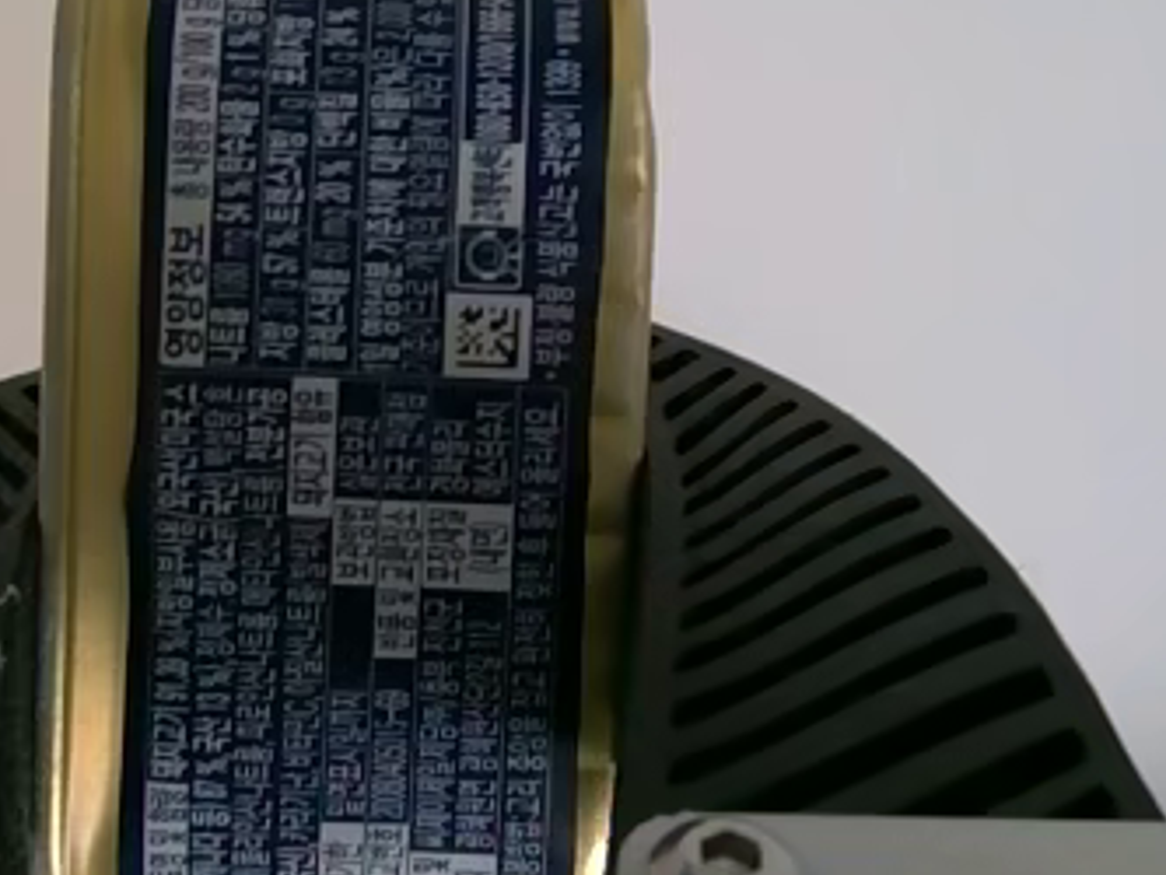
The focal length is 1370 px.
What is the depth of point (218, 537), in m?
0.104
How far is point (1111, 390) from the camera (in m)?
0.869
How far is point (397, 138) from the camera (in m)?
0.104
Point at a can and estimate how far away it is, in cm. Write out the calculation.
Position in the image: (351, 204)
Edge pixels: (45, 441), (640, 460)
Apparent size = √((640 − 45)² + (460 − 441)²) = 595 px
True size ≈ 4.6 cm
Distance from the camera = focal length × true size / apparent size = 1370 × 4.6 / 595 = 10.6 cm
